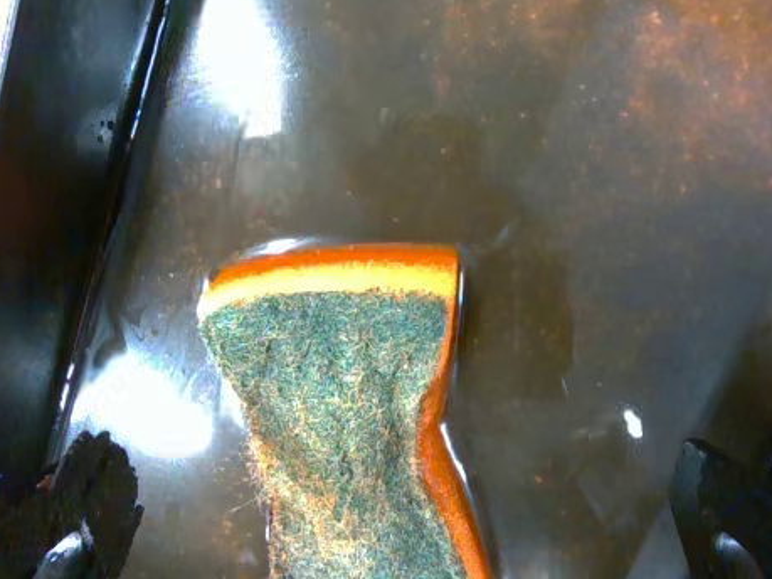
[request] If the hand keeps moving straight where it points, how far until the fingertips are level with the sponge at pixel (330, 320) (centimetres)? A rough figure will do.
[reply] 2
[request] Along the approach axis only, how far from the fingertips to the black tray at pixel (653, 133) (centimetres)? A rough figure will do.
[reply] 5
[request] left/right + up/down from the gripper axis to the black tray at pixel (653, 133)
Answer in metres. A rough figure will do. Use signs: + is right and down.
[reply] 0.06, -0.05
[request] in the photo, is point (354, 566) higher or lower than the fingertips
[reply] lower
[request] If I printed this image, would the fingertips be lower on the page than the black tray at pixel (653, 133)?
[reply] yes
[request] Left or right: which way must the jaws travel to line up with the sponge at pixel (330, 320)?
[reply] left
